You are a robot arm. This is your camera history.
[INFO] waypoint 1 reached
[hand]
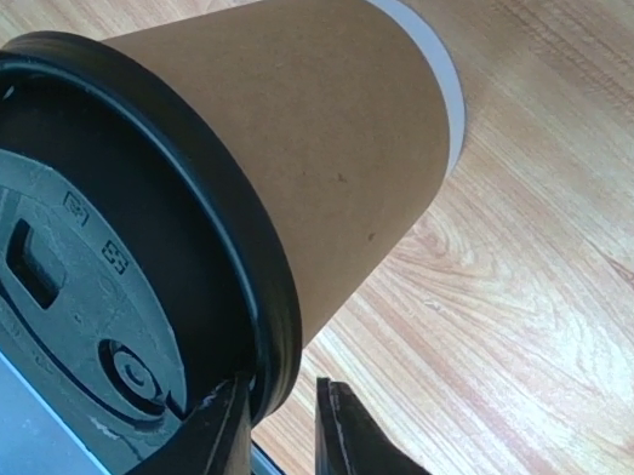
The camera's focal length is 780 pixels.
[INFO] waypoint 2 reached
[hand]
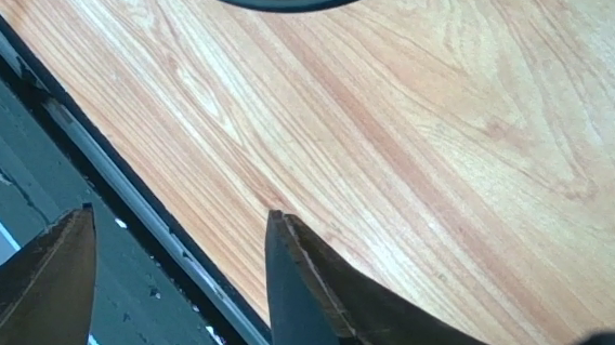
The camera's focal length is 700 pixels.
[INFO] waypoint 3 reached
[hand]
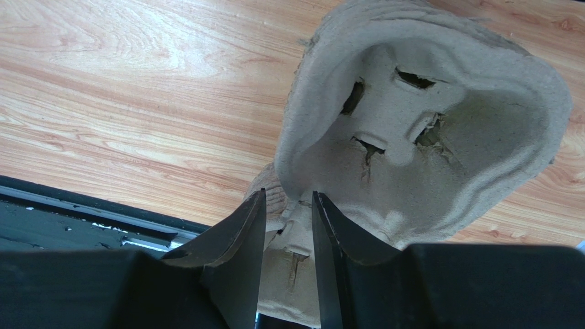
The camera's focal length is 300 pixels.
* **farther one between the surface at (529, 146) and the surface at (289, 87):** The surface at (289, 87).
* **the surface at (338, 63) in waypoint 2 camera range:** 23.4 cm.
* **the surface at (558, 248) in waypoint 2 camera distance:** 22.4 cm.
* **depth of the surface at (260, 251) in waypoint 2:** 30.7 cm.
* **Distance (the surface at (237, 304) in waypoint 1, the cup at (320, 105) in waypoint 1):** 4.5 cm.
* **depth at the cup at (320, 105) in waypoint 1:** 15.6 cm.
